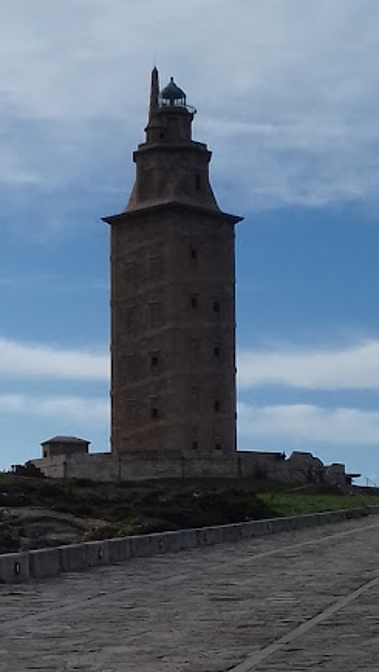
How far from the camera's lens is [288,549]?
92.2 feet

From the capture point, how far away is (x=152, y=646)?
1109 centimetres

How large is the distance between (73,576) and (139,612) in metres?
6.13

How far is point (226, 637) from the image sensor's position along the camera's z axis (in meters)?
11.7

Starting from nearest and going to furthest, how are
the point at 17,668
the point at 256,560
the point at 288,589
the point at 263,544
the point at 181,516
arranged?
the point at 17,668 → the point at 288,589 → the point at 256,560 → the point at 263,544 → the point at 181,516

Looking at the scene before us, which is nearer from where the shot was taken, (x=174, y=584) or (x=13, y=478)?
(x=174, y=584)

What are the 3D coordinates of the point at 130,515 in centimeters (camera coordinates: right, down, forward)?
(-181, 552, 4084)

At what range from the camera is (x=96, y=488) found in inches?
2314

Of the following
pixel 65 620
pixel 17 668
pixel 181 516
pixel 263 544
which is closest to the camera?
pixel 17 668

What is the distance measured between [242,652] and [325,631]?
63.7 inches

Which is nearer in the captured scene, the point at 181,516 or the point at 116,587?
the point at 116,587

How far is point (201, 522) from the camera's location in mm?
39739

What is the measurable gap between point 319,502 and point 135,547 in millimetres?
37994

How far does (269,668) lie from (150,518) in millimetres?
30314

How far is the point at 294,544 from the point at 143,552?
5519 millimetres

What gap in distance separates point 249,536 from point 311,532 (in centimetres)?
347

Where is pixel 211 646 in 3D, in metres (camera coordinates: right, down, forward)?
(0.18, 2.57, 10.96)

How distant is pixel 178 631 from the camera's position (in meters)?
12.3

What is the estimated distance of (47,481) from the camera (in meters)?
55.0

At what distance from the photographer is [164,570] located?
71.0 feet

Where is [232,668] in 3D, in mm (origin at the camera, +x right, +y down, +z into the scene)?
(313, 2399, 9557)

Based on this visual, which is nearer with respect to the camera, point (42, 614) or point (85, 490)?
point (42, 614)

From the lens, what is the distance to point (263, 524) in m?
37.0
